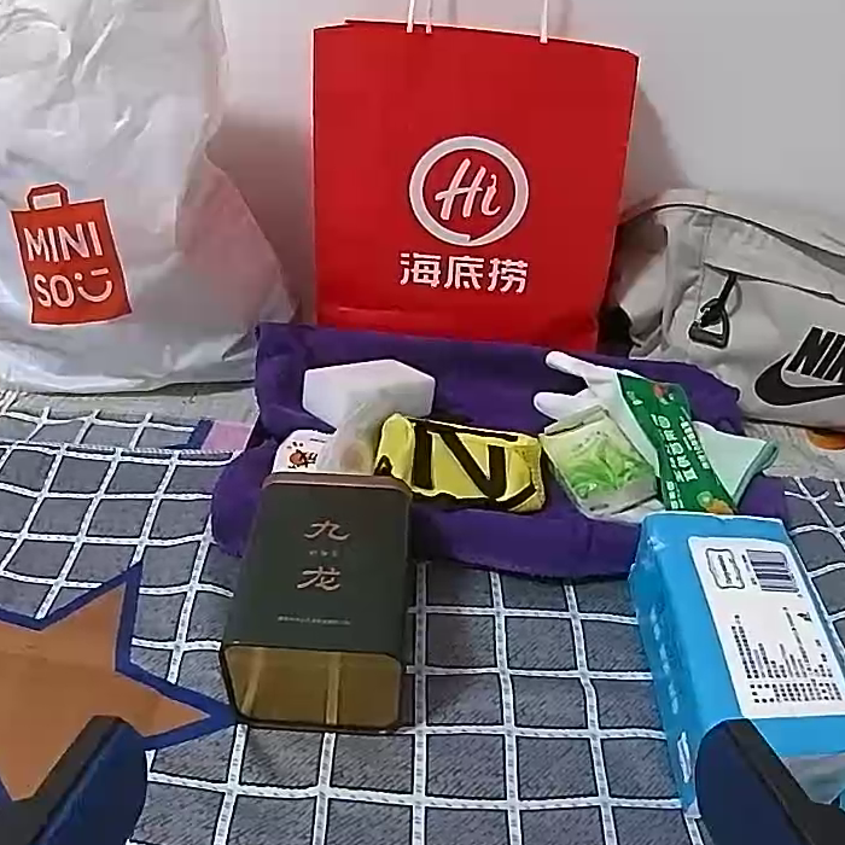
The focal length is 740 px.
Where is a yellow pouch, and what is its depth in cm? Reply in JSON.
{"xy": [456, 466], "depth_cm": 46.8}
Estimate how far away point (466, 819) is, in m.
0.313
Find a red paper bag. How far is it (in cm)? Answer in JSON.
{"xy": [470, 156], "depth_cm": 48.1}
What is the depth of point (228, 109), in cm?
55.7
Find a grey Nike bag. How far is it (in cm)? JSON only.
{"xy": [839, 330], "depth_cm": 52.9}
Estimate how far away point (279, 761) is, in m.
0.329
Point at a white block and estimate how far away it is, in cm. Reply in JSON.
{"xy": [336, 390], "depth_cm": 48.7}
